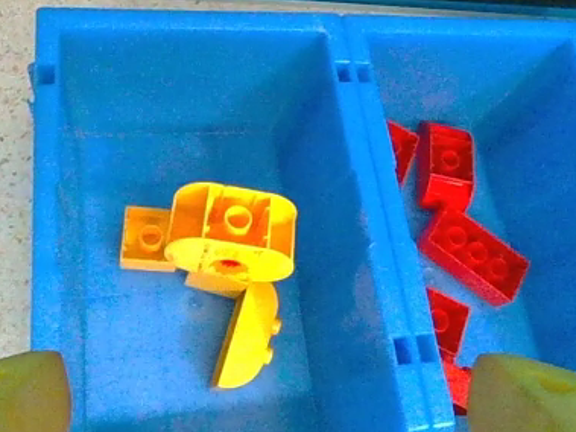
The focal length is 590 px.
(1) Tell me the distance between pixel column 312, row 64 and pixel column 105, row 414. (Unit: mm) Roughly is fine. Number only.
Solution: 216
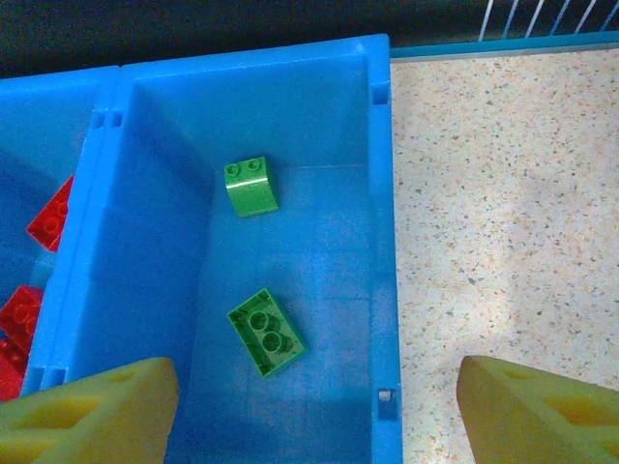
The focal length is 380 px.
(2) Tell me the distance between pixel column 192, row 111 and pixel column 151, row 112. (Unit: mm) Roughly is fine. Number only.
Solution: 24
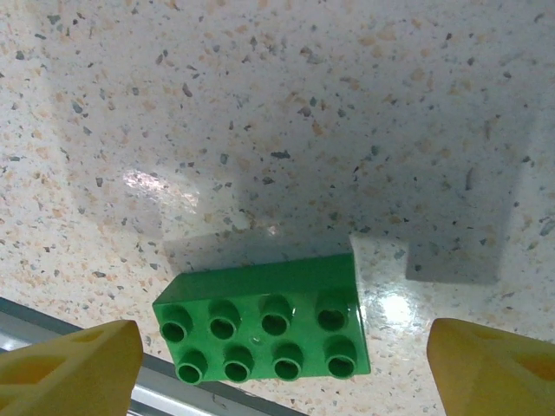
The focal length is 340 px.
(3) Tell me the distance between pixel column 58, row 37 and pixel column 75, row 226. (Unit: mm) Roughly is fine. Number only.
Solution: 63
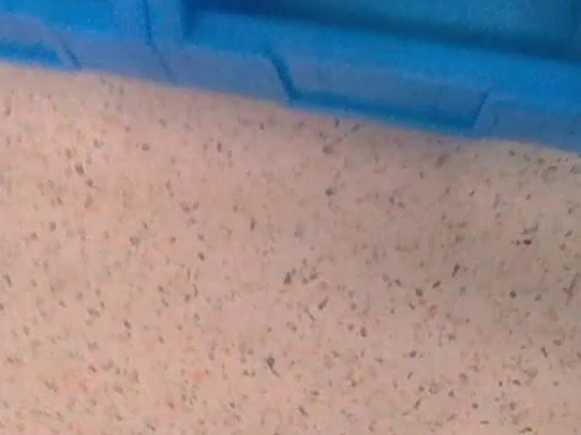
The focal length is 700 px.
(4) Tell me the distance between pixel column 492, row 88 and pixel column 189, row 145. (Unit: mm) Roughly is fine. Number only.
Solution: 125
